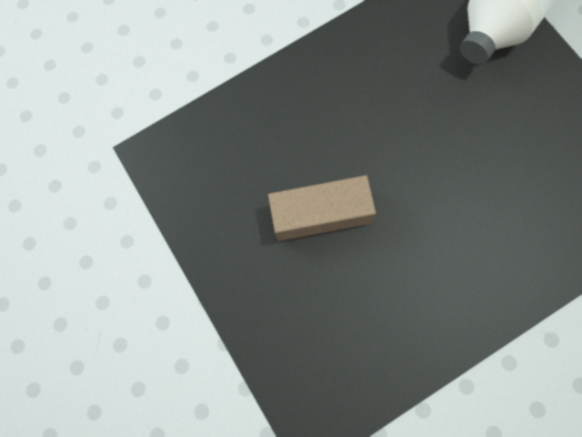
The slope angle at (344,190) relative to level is 0°.
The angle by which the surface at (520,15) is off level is 48°.
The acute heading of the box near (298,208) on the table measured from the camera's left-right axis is 10°.
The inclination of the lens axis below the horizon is 76°.
